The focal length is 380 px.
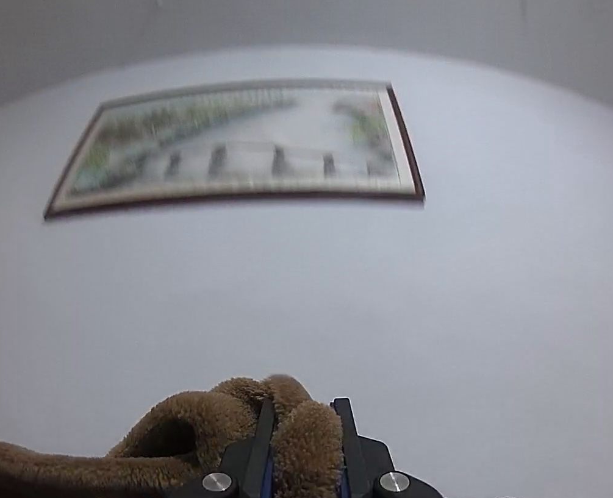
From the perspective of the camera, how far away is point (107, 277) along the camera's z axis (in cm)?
88.2

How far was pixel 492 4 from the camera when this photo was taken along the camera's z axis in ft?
4.739

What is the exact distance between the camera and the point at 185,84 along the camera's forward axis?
1.483 m

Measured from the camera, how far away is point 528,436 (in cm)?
66.5

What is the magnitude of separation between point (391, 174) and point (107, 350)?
92.9cm

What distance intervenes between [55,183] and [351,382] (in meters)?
1.191

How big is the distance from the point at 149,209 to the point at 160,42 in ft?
3.736

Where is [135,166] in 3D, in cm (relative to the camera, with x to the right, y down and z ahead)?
(-56.5, -29.0, 115.4)

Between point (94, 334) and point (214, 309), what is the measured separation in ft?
1.007

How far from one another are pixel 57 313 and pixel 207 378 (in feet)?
1.522

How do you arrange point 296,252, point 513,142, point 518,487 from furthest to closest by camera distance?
point 513,142 → point 296,252 → point 518,487

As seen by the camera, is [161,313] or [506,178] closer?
[161,313]

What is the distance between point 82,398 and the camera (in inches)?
26.96

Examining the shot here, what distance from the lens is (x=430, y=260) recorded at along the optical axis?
935 millimetres

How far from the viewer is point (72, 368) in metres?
0.727

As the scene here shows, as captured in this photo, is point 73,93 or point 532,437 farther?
point 73,93

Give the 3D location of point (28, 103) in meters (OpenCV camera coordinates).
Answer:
(-1.535, -0.889, 1.584)

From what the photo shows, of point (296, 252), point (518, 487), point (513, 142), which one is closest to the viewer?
point (518, 487)

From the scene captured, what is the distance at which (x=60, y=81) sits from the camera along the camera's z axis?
5.429ft

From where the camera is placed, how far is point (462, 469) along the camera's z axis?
2.060 feet

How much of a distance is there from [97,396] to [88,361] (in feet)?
0.306

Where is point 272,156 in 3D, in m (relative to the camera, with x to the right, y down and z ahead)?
(-0.104, -0.292, 1.165)

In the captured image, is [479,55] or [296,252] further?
[479,55]
